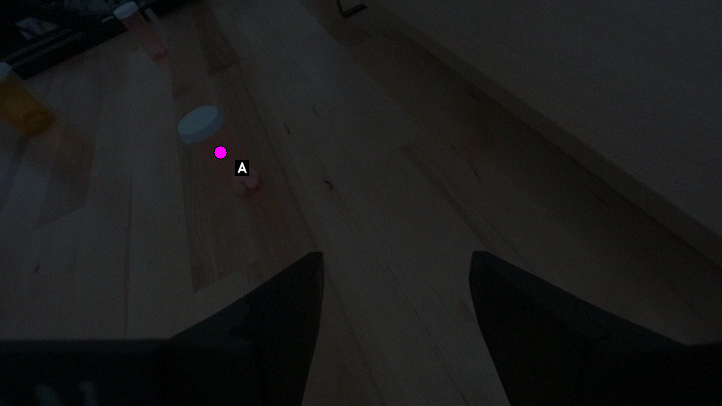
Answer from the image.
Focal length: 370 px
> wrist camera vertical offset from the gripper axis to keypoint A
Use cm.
Up: 0.4cm.
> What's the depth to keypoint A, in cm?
23.4cm.
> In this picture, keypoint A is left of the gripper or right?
Left.
